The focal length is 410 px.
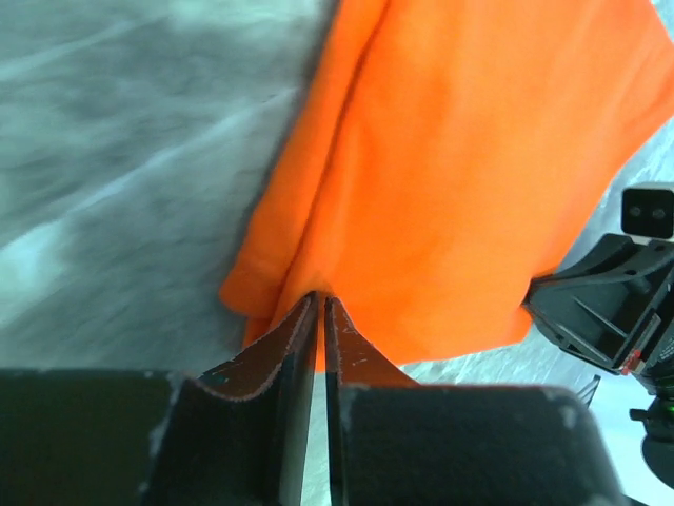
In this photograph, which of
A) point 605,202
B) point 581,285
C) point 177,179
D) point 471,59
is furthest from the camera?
point 605,202

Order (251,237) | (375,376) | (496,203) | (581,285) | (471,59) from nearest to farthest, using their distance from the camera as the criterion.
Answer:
(375,376)
(251,237)
(471,59)
(496,203)
(581,285)

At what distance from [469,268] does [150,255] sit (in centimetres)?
15.9

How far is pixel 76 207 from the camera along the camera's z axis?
9.5cm

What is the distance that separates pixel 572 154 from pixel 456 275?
107 mm

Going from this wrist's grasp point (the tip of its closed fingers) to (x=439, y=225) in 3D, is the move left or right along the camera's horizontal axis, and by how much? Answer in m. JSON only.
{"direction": "right", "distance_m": 0.053}

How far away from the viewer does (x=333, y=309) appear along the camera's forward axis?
12.7cm

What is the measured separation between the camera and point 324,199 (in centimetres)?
13.8

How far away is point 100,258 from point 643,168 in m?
0.48

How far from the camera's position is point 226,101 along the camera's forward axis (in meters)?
0.11

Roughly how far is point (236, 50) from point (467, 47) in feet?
0.30

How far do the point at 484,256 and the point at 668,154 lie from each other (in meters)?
0.38

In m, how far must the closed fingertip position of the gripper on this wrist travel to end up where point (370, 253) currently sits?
0.03

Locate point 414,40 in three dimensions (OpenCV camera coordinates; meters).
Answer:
(0.026, -0.071, 0.136)

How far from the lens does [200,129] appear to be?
0.355 feet

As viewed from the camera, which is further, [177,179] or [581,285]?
[581,285]

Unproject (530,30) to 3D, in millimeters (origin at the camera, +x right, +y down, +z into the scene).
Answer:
(83, -96, 173)

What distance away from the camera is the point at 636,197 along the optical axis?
1.112 feet

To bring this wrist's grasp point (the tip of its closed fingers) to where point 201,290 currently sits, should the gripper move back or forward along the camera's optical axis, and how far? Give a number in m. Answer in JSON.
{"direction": "back", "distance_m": 0.024}

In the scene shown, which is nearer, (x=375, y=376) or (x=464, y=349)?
(x=375, y=376)

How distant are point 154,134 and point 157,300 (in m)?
0.05

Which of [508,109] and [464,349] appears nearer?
[508,109]

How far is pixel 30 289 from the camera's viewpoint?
0.10 meters

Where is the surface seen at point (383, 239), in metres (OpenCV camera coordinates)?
(0.020, -0.006, 0.168)

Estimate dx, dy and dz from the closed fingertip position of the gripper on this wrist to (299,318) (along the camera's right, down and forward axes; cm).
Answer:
(-0.4, 0.0, -3.2)

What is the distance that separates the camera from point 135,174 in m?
0.10

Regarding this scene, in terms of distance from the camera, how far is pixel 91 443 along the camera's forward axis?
3.1 cm
